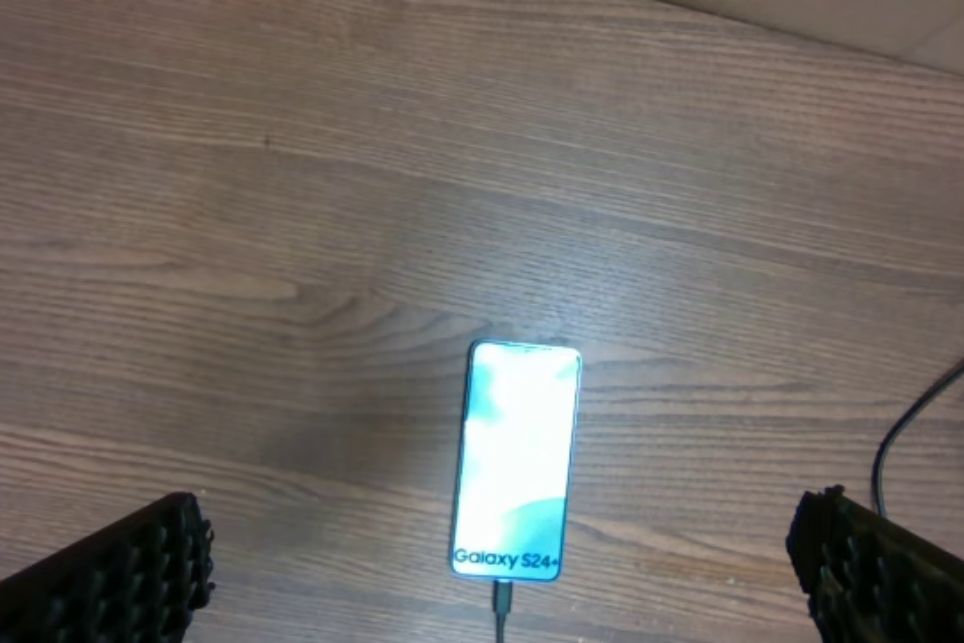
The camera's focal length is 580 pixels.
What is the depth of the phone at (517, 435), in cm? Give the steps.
True span ≈ 15.6 cm
Opposite edges: (503, 578), (526, 345)
Span in the image = √((526 - 503)² + (578 - 345)²) = 234 px
Depth = focal length × true span / span in the image = 580 × 15.6 / 234 = 38.7 cm
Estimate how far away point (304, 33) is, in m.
0.397
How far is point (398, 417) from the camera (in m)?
0.392
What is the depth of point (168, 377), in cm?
37.9
